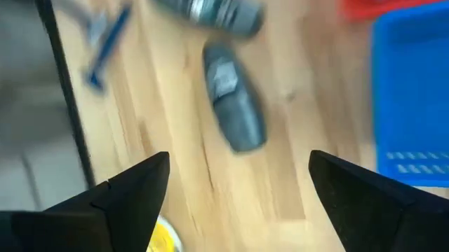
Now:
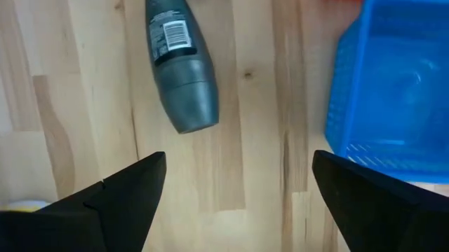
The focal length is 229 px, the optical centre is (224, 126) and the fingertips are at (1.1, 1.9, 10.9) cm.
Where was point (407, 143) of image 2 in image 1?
out of view
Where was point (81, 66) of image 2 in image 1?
[166, 113]
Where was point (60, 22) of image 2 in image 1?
[152, 86]
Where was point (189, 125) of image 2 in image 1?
[242, 148]
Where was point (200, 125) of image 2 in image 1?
[250, 146]
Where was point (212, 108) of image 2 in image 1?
[259, 132]
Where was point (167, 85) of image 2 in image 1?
[223, 119]
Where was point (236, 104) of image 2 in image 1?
[283, 124]
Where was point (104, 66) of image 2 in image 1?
[181, 111]
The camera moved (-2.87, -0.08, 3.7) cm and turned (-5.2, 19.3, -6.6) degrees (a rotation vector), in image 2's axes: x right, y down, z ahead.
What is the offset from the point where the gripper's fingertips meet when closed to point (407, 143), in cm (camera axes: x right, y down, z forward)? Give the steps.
Match in image 1: out of view, so can't triangulate
Depth by eye ≈ 20.0 cm
Right of the camera ≈ 16.2 cm
Down from the camera ≈ 1.5 cm
From the fingertips = (right, down, depth) - fingertips = (16.2, 1.5, 20.0) - (1.1, 1.9, 10.9) = (15.1, -0.4, 9.1) cm
If I closed now, would that point be between the fingertips? no
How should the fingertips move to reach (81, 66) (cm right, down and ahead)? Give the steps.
Match in image 1: (166, 113)
Lens distortion: small
With the camera's turn undone = (166, 113) rotated by (5.2, -19.3, 6.6) degrees = (75, 75)
Disparity in y = 75 - 66 = 9 px, too small to triangulate
Depth by eye ≈ 19.5 cm
Right of the camera ≈ -12.3 cm
Down from the camera ≈ -5.2 cm
From the fingertips = (right, down, depth) - fingertips = (-12.3, -5.2, 19.5) - (1.1, 1.9, 10.9) = (-13.4, -7.1, 8.6) cm
If I closed now, would that point be between the fingertips? no
